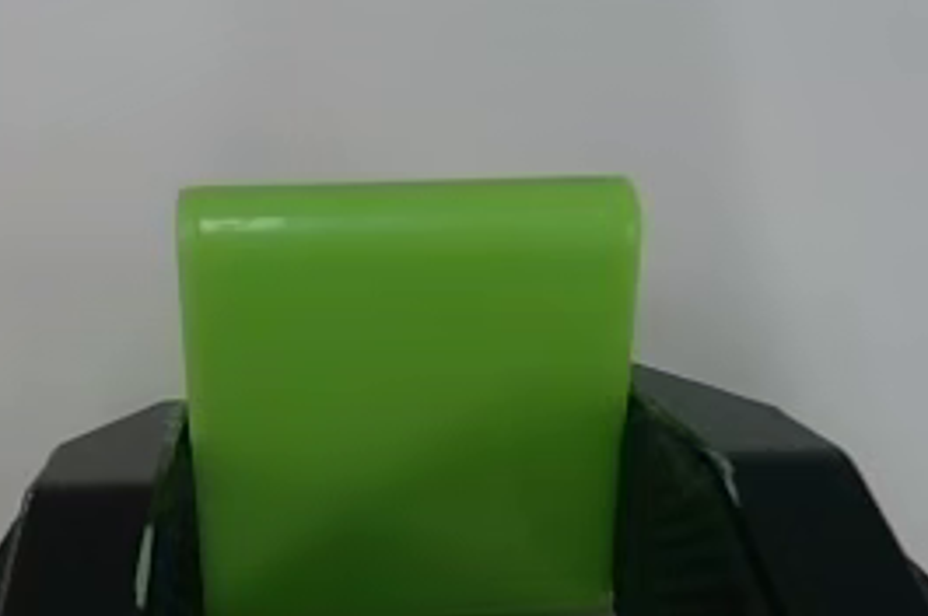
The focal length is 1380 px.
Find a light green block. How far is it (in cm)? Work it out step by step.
Pixel: (411, 400)
Opposite edges: (188, 412), (626, 400)
Apparent size = √((626 - 188)² + (412 - 400)²) = 438 px
True size ≈ 2.8 cm
Distance from the camera = focal length × true size / apparent size = 1380 × 2.8 / 438 = 8.8 cm
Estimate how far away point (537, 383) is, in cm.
8.7
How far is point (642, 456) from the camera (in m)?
0.086
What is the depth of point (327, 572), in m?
0.091
